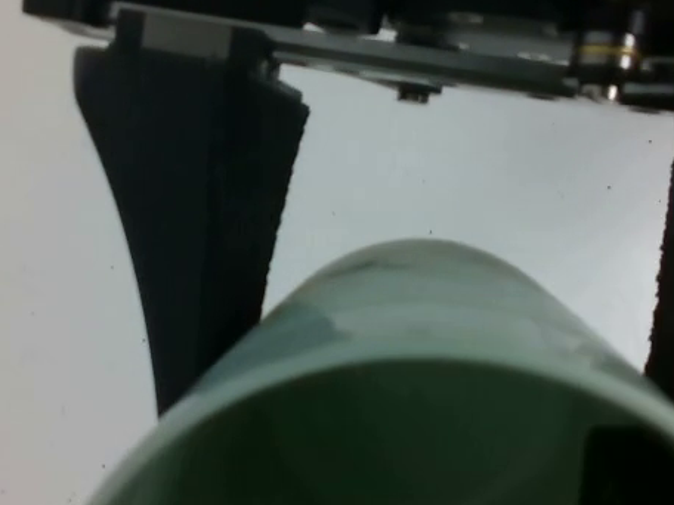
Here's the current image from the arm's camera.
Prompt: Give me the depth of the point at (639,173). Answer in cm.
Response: ~46.3 cm.

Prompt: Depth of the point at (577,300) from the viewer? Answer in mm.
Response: ~430 mm.

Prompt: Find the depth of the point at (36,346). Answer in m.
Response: ~0.360 m.

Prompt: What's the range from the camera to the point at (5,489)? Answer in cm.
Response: ~33.4 cm.

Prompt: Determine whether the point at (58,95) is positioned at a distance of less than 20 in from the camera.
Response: Yes.

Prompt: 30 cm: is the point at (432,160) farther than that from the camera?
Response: Yes.

